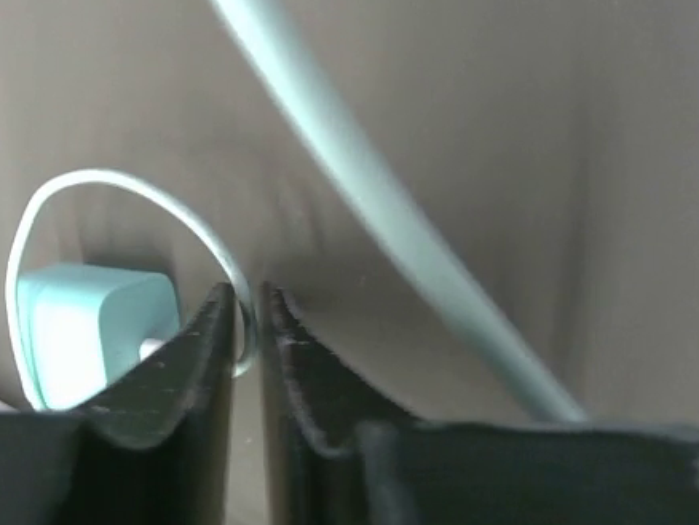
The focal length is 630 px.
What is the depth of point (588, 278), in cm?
10.9
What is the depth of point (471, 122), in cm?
11.7
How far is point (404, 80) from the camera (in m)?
0.123
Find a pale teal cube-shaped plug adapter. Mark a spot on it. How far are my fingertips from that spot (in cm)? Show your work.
Where the fingertips would meet: at (247, 294), depth ~ 14.9 cm
Pale teal cube-shaped plug adapter: at (88, 316), depth ~ 15.5 cm
Ahead = object depth - fingertip depth = 15.5 - 14.9 = 0.6 cm
Right of the fingertips ~ -4.0 cm
Down from the fingertips ~ 0.7 cm
Distance = sqrt(ahead**2 + right**2 + down**2) = sqrt(0.6**2 + (-4.0)**2 + 0.7**2) = 4.1 cm
